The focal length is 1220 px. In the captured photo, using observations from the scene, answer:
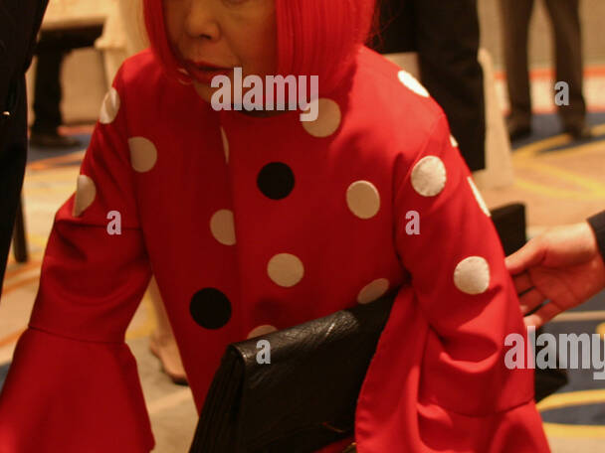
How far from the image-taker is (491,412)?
1.46 m

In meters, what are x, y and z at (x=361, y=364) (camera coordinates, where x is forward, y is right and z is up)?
(1.47, 0.07, -0.16)

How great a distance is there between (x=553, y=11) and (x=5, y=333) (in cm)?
416

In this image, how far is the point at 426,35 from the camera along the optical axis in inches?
103

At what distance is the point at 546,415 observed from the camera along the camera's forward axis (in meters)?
3.48

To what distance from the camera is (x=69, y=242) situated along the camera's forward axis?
1567 millimetres

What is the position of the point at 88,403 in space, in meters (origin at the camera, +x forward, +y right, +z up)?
(1.59, -0.28, -0.23)

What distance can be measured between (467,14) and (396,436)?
1.37m

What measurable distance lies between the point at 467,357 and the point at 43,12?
0.76m

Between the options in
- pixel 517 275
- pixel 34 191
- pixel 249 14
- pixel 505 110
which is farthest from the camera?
pixel 505 110

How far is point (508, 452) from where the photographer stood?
1.52 m

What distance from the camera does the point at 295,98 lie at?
55.9 inches

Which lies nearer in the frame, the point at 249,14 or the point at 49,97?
the point at 249,14

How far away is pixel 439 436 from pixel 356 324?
16 centimetres

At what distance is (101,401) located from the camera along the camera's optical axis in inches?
62.8

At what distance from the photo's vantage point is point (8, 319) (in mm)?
4410

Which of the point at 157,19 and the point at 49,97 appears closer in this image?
the point at 157,19

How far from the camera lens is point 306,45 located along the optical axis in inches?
53.8

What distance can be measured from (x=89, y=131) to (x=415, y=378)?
6696 mm

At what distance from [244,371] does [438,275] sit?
27 cm

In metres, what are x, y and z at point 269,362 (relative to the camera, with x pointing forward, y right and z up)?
(1.35, -0.04, -0.15)

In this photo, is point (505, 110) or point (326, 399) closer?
point (326, 399)

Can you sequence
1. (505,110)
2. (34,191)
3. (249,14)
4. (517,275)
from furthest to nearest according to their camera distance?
(505,110) → (34,191) → (517,275) → (249,14)
